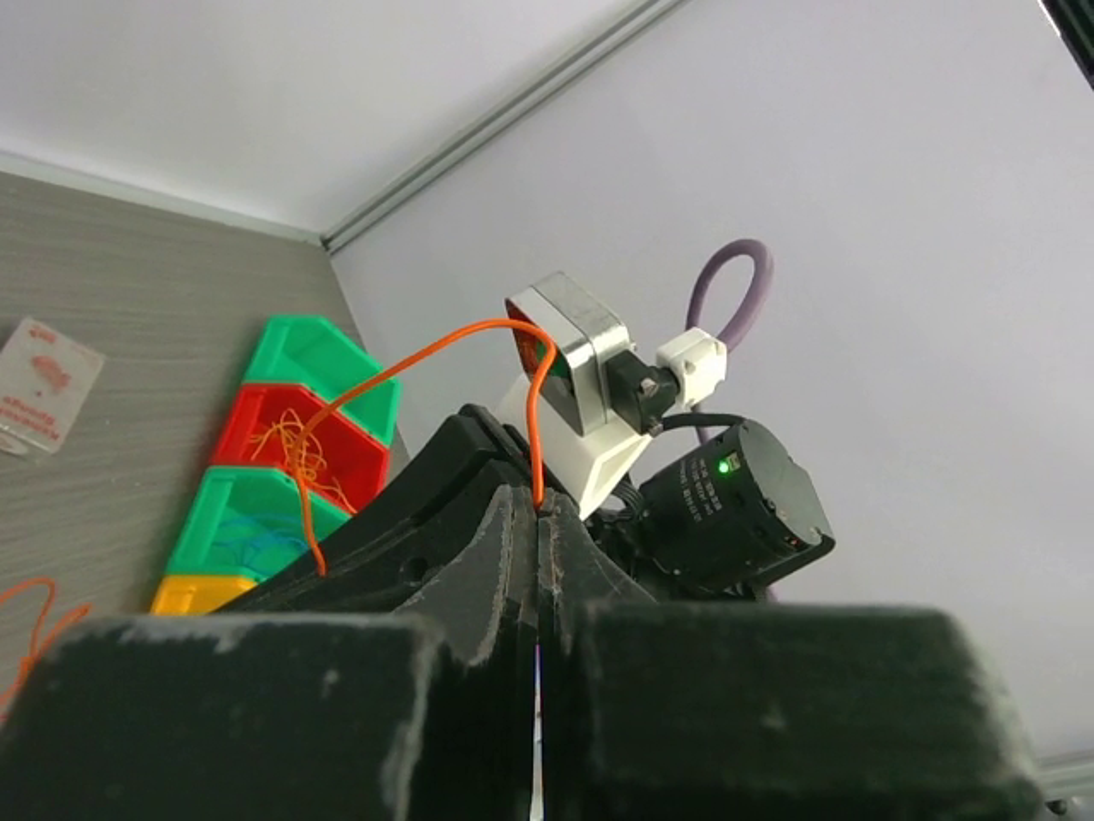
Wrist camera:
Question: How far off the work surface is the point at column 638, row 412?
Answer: Its height is 0.521 meters.

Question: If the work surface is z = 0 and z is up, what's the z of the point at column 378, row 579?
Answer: It's 0.431 meters up.

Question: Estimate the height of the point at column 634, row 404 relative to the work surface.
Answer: It's 0.522 meters up.

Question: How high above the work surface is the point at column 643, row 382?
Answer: Its height is 0.528 meters.

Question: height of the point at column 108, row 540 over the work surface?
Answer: It's 0.000 meters up.

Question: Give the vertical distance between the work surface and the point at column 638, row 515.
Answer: It's 0.486 meters up.

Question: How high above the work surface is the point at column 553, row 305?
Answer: Its height is 0.513 meters.

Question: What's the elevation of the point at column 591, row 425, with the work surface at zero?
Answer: It's 0.504 meters up.

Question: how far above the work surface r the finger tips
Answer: The tips are 0.512 meters up.

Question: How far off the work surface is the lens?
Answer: The camera is at 0.581 meters.

